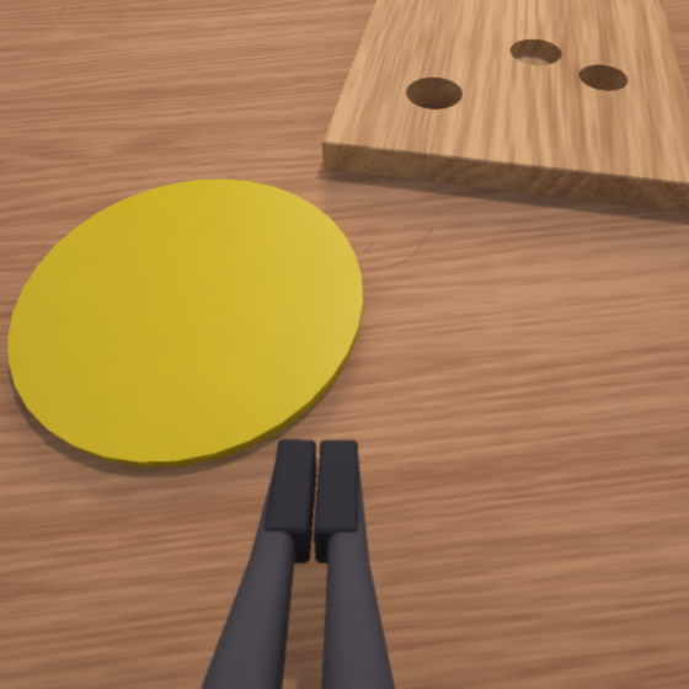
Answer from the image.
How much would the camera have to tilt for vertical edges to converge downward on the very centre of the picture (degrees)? 33°
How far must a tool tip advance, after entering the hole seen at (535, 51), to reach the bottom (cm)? 0.6 centimetres
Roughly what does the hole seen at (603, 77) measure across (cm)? 1.8 centimetres
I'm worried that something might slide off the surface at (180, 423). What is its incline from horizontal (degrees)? 0°
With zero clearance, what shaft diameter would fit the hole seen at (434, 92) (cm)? 2.1 centimetres
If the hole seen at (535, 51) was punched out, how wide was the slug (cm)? 2.0 centimetres
